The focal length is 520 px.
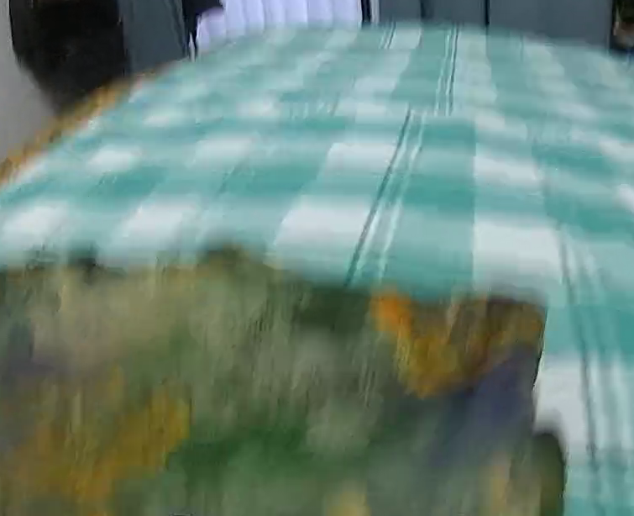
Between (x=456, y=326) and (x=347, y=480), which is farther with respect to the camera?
(x=456, y=326)

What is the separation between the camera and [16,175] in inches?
28.07

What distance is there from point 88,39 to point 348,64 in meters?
1.73

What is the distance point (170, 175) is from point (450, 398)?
1.573 ft

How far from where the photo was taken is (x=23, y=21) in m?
2.00

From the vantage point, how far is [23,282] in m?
0.34

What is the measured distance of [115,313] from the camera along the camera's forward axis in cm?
28.8

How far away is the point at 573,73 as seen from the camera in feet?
3.42

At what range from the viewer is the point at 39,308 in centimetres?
30.5

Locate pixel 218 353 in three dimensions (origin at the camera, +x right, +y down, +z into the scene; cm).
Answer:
(-4.9, 4.7, 25.4)

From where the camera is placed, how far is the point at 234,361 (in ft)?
0.81

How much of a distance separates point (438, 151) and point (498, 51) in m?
0.78

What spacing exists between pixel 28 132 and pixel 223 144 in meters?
2.14

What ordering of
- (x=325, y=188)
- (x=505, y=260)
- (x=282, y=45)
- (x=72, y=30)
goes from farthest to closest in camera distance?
(x=72, y=30)
(x=282, y=45)
(x=325, y=188)
(x=505, y=260)

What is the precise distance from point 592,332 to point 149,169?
0.52 metres

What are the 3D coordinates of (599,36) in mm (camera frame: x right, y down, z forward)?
(1128, -990, 1787)

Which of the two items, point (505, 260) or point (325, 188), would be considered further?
point (325, 188)

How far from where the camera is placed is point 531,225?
445mm

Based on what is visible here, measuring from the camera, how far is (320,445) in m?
0.20

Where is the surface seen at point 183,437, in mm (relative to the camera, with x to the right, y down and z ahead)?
(-58, 76, 210)

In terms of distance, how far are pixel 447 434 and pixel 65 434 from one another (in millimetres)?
175

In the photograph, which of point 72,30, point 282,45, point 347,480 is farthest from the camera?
point 72,30

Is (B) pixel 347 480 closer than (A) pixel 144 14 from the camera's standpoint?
Yes
